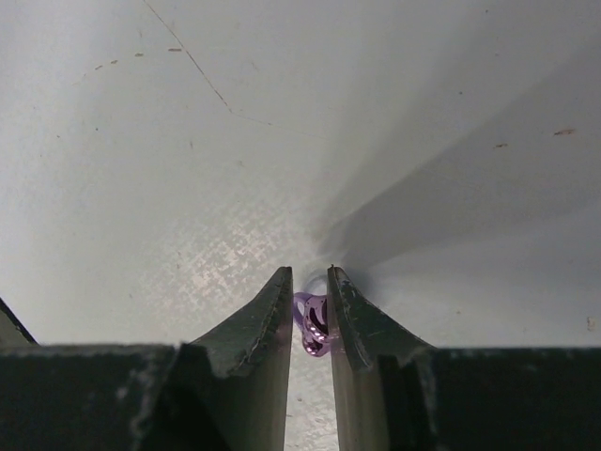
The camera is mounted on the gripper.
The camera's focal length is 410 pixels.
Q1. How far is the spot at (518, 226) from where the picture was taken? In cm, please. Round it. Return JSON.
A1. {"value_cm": 11}

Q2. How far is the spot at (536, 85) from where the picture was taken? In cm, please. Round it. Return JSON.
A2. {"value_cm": 10}

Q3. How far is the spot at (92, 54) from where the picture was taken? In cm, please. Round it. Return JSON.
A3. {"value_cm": 17}

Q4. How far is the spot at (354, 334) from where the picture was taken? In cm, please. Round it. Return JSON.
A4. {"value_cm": 8}

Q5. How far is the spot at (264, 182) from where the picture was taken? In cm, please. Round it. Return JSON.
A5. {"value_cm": 15}

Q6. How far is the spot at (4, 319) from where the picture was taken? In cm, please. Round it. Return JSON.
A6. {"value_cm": 35}

